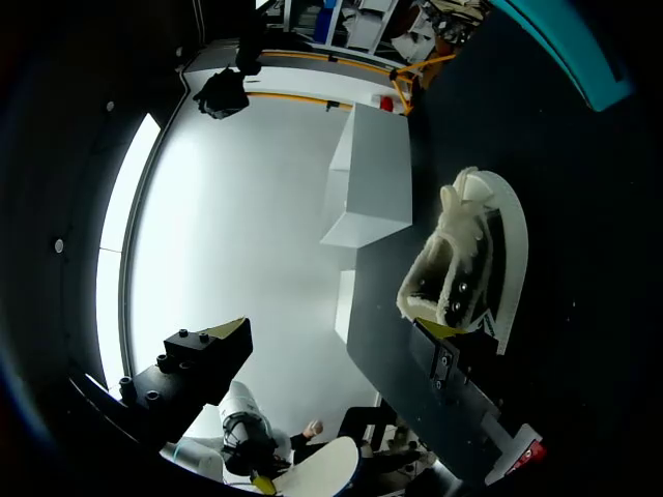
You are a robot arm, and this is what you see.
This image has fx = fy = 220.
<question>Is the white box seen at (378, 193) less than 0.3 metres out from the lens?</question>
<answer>no</answer>
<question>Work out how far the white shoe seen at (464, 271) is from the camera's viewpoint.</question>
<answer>Maybe 0.16 metres.</answer>
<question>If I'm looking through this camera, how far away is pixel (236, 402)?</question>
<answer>Roughly 0.37 metres.</answer>
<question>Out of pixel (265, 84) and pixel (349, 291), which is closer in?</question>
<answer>I'd say pixel (349, 291).</answer>
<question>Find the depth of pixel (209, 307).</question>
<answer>1.46 metres.</answer>
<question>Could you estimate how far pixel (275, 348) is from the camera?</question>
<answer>Roughly 1.50 metres from the viewpoint.</answer>
